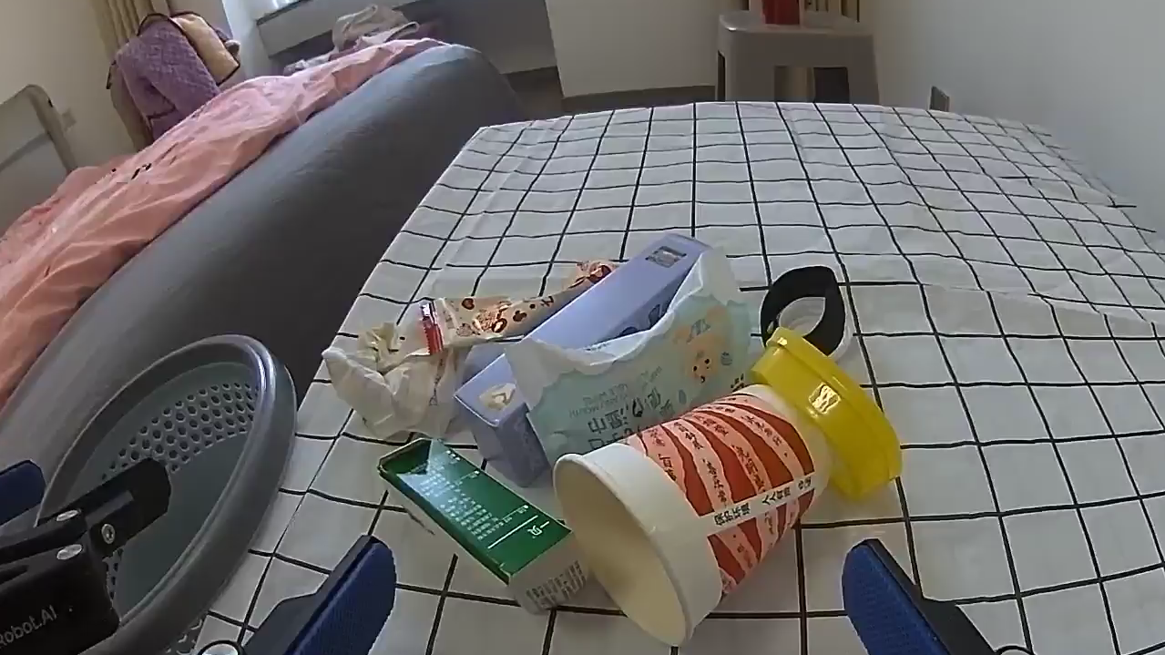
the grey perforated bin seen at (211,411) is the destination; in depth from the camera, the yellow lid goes farther
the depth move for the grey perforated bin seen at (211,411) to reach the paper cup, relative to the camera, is closer
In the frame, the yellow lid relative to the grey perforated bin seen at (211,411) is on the right.
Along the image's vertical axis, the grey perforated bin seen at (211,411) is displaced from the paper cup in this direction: up.
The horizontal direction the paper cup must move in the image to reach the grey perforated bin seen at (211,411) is left.
